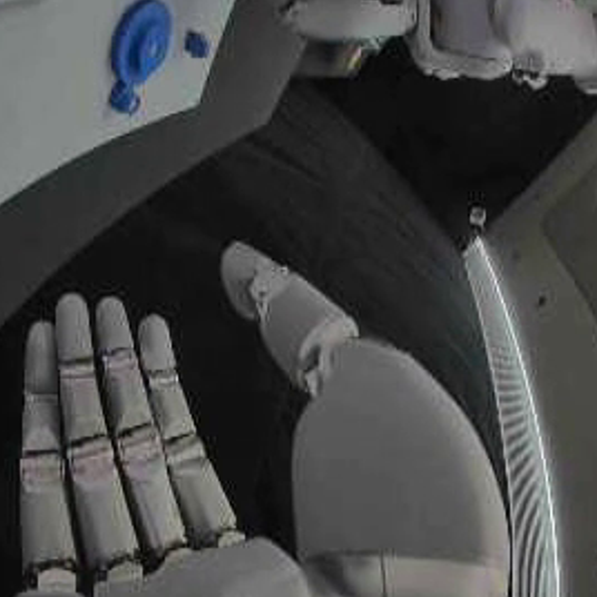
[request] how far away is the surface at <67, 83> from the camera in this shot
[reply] 15.0cm
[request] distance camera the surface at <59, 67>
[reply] 13.6cm
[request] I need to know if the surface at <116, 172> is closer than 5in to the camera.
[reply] No
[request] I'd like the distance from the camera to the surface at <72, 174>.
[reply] 20.9cm
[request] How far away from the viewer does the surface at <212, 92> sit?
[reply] 38.8cm
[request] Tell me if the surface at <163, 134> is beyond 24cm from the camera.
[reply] Yes
